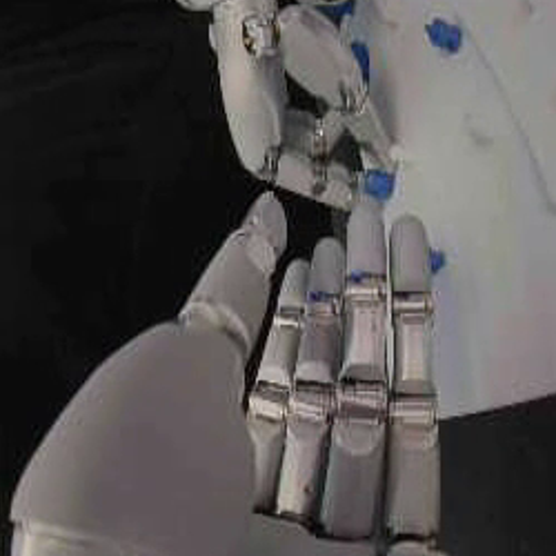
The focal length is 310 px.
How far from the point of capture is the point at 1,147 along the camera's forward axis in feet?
2.152

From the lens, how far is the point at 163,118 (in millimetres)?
772

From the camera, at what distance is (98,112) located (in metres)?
0.766

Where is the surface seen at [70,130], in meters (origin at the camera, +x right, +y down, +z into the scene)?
(-0.586, -0.378, 0.726)

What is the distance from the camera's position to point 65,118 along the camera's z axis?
2.437 ft

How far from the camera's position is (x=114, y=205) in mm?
638

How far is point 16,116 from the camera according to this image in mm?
722

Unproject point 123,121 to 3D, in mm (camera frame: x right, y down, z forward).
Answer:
(-418, -375, 757)

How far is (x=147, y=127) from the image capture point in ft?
2.473

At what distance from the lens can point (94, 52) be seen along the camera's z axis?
89.4cm

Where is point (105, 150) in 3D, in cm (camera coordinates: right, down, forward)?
(-44.4, -29.3, 70.8)

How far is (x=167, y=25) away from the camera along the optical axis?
1001 mm
